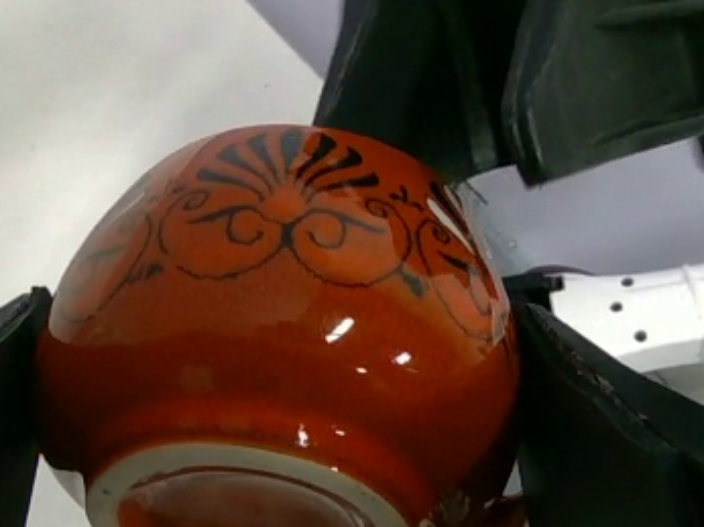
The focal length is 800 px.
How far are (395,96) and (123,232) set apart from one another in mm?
70

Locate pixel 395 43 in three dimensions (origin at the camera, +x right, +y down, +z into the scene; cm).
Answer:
(0.9, -4.6, 16.5)

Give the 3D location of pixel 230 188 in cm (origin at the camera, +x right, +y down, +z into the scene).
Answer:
(-1.8, -1.1, 11.6)

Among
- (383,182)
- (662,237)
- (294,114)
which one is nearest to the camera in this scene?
(383,182)

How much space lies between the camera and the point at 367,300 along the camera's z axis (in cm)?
10.8

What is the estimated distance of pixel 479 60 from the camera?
7.67 inches

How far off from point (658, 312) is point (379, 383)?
40.8 cm

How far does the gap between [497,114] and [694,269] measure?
336 millimetres

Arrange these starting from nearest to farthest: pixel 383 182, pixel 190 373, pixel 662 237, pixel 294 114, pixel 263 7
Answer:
pixel 190 373, pixel 383 182, pixel 294 114, pixel 263 7, pixel 662 237

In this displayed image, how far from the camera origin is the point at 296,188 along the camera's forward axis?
116mm

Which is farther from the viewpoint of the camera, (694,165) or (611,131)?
(694,165)

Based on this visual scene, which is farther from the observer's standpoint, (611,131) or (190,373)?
(611,131)

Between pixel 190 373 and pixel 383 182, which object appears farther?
pixel 383 182

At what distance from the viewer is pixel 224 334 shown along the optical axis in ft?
0.339

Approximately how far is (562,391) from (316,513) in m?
0.039

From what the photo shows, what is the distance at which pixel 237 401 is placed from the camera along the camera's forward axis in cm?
10.2

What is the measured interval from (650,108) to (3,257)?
36.5 cm

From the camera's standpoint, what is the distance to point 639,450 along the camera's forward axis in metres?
0.089

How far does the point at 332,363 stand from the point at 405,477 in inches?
0.77

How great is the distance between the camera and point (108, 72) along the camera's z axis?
527 mm

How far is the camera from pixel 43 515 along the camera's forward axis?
38.3 centimetres

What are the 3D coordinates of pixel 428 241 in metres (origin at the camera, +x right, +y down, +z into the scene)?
(0.011, -0.003, 0.120)

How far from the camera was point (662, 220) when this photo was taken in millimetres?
785
